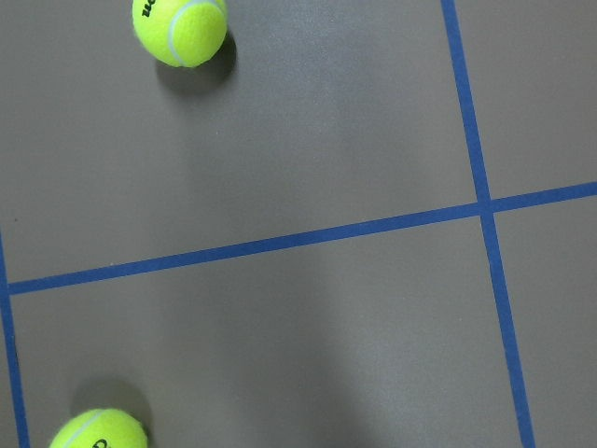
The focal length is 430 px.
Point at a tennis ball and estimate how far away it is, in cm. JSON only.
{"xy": [181, 32], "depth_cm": 30.0}
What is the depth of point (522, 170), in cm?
33.1
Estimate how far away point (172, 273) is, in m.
0.355
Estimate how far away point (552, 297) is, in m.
0.327
